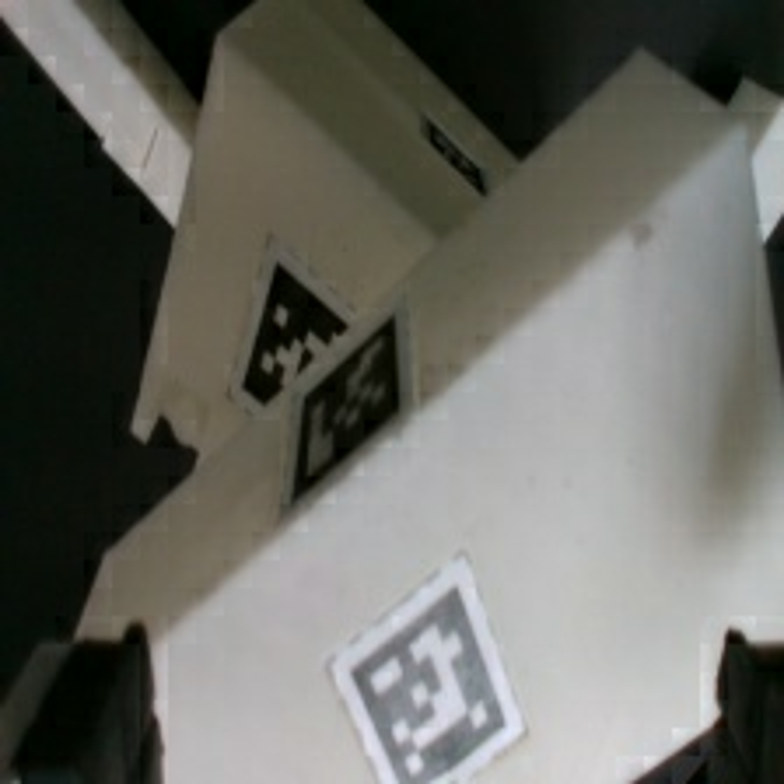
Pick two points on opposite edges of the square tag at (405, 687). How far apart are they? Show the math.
Physical span: about 2.6 cm
Edges: (348, 708), (497, 656)
Span in pixels = sqrt((497 - 348)^2 + (708 - 656)^2) = 158 px
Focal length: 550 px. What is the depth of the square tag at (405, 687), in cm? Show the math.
Distance = focal length * physical span / span in pixels = 550 * 2.6 / 158 = 9.1 cm
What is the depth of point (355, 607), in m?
0.09
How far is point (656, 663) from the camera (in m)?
0.09
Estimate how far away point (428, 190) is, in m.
0.13
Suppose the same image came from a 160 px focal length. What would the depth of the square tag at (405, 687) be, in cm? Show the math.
Distance = focal length * physical span / span in pixels = 160 * 2.6 / 158 = 2.6 cm
